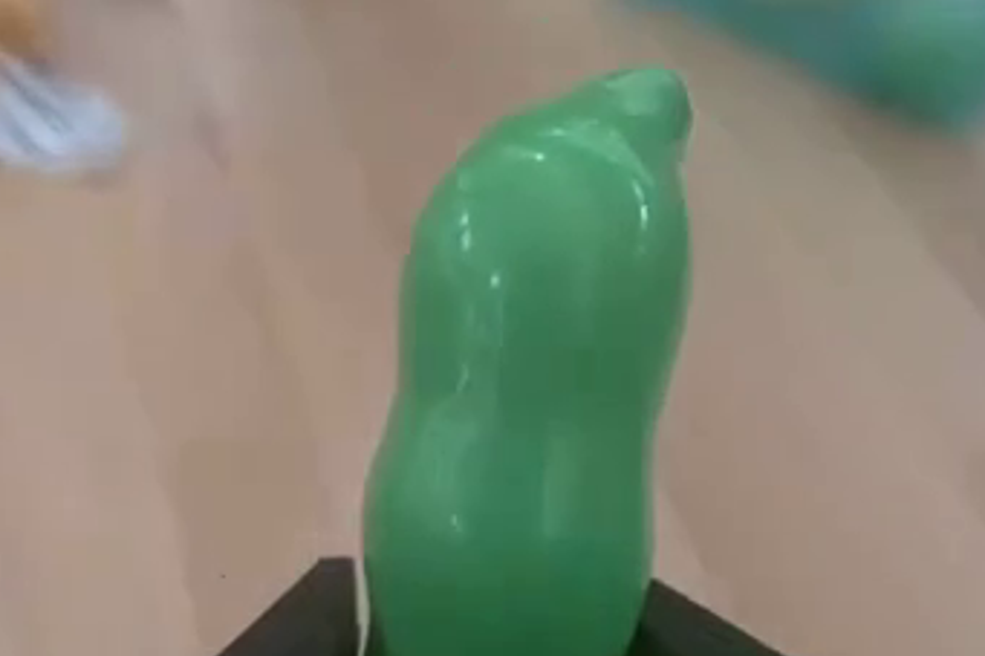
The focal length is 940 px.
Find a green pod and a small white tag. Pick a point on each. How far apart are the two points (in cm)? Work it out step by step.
Green pod: at (541, 310), depth ≈ 7.7 cm
Small white tag: at (41, 119), depth ≈ 33.4 cm
Difference across the image ≈ 17.6 cm
Depth difference = 33.4 - 7.7 = 25.7 cm
Total distance = √(difference across the image² + depth difference²) = √(17.6² + 25.7²) = 31.1 cm
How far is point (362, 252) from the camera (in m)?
0.321
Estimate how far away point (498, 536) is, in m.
0.078
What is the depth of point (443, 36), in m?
0.376
